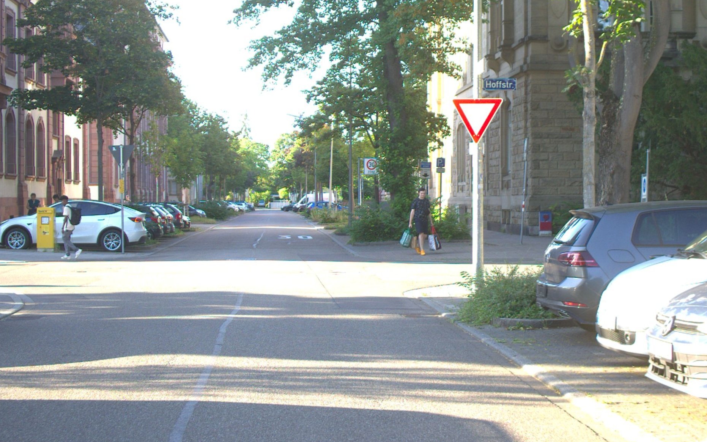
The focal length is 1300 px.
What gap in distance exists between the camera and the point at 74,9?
45572 millimetres

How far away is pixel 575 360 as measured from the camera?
12394 millimetres

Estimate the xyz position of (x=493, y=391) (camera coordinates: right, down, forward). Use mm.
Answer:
(1141, 1377, 10567)

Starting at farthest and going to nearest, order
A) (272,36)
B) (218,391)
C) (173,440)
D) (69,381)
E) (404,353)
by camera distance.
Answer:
(272,36)
(404,353)
(69,381)
(218,391)
(173,440)

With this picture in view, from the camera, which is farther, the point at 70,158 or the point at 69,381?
the point at 70,158

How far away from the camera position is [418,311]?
1855 centimetres

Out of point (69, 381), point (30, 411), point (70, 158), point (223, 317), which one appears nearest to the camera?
point (30, 411)

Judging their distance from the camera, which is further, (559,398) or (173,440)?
(559,398)

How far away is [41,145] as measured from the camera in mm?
59094

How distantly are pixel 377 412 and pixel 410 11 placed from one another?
102 feet

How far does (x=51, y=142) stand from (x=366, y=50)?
2015 cm

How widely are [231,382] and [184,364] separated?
3.94 ft

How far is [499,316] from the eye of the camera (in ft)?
52.3

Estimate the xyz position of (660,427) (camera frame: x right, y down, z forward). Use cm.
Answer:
(206, 138, 874)

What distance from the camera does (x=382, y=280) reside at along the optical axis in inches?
993

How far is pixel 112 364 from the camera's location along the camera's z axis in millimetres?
12077

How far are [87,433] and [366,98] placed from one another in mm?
48513

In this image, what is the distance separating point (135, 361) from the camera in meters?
12.3

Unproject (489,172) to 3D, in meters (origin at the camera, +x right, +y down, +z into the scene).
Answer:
(6.50, -2.32, 62.19)

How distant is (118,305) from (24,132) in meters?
37.5

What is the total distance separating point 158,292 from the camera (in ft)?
70.7

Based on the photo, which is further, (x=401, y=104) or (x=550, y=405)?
(x=401, y=104)

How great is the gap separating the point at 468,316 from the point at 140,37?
31375 millimetres
